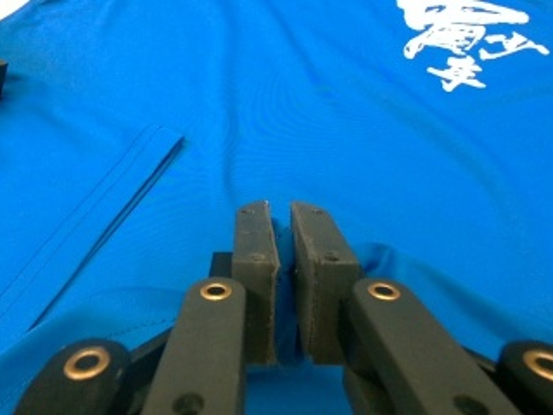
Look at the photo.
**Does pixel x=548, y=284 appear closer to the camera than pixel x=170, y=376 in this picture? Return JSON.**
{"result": false}

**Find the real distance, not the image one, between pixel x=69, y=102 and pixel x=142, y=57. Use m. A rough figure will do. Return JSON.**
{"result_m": 0.05}

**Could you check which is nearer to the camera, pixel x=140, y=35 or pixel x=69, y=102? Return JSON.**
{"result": "pixel x=69, y=102"}

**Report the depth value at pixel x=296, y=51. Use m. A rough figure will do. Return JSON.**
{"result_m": 0.20}

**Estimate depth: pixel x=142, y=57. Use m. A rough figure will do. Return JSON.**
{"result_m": 0.20}

